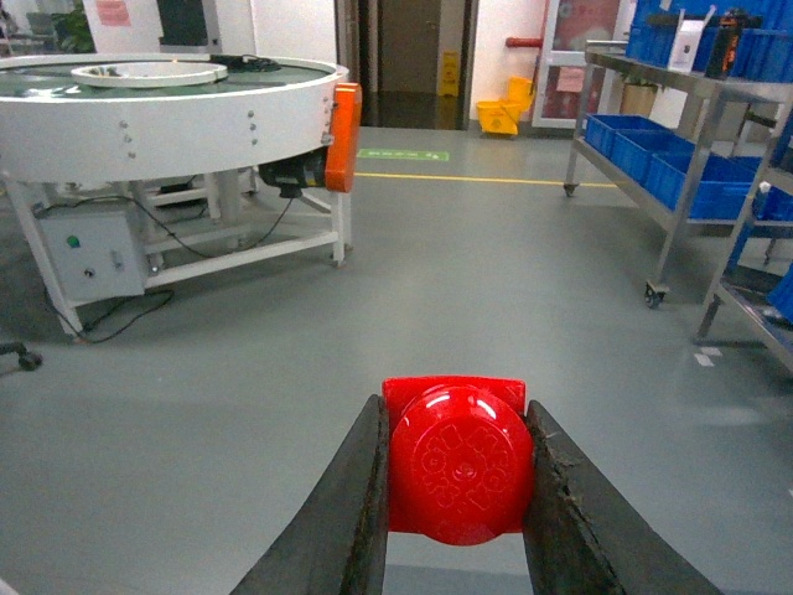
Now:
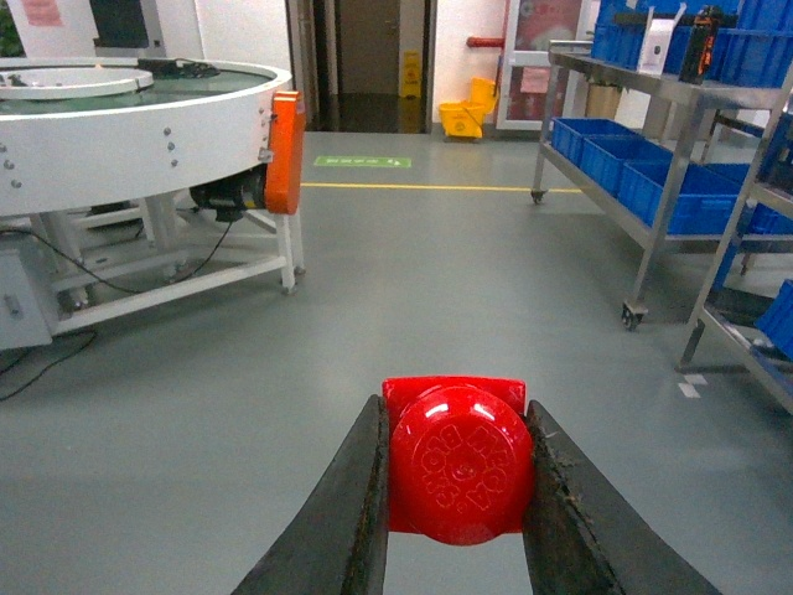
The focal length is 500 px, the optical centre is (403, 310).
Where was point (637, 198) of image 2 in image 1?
[663, 186]
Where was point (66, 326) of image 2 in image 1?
[154, 282]
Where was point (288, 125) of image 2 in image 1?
[347, 113]
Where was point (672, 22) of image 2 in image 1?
[701, 23]
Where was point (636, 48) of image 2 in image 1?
[667, 48]
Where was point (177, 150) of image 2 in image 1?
[258, 130]
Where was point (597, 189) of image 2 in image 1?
[627, 180]
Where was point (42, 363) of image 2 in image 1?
[132, 314]
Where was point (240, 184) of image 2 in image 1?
[304, 164]
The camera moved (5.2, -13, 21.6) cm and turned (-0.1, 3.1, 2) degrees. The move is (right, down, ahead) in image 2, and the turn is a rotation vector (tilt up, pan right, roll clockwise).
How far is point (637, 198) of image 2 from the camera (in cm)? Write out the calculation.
Same point in image 1: (663, 186)
Lens distortion: small
Without the rotation = (663, 186) rotated by (0.1, -3.1, -2) degrees = (625, 180)
Shift in y = 180 − 198 = -18 px
Pixels from centre = 180 − 310 = -130 px
Depth = (focal length × move down − pixels from centre × move ahead) / shift = (500 × (-13) − (-130) × 21.6) / (-18) = (-6500 − (-2808)) / (-18) = -3692 / (-18) = 205.1 cm
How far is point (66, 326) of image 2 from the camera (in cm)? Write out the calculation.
Same point in image 1: (154, 282)
Lens distortion: small
Without the rotation = (154, 282) rotated by (0.1, -3.1, -2) degrees = (118, 290)
Shift in x = 118 − 66 = 52 px
Pixels from centre = 118 − 403 = -285 px
Depth = (focal length × move right − pixels from centre × move ahead) / shift = (500 × 5.2 − (-285) × 21.6) / 52 = (2600 − (-6156)) / 52 = 8756 / 52 = 168.4 cm
